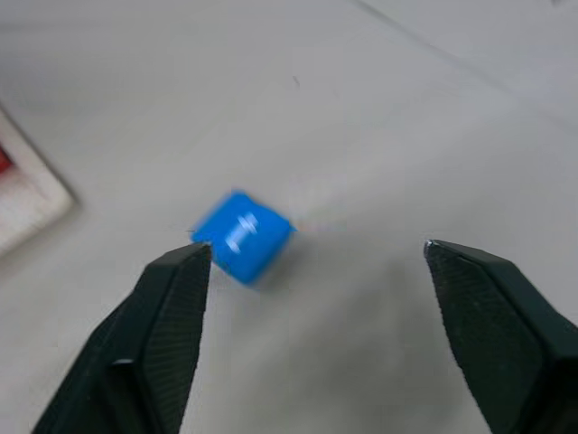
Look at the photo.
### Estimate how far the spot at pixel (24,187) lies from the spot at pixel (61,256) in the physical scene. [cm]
4.1

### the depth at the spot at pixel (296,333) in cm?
12.6

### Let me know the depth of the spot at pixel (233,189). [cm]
16.2

